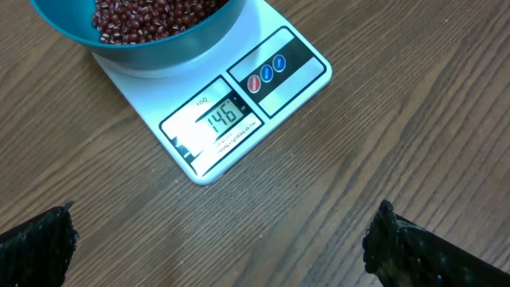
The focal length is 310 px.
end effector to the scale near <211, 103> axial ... 16 centimetres.
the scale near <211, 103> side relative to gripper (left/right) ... Left.
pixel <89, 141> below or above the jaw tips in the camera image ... Above.
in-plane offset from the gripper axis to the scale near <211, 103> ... Left 1 centimetre / down 3 centimetres.
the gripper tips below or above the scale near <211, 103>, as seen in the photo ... Below.
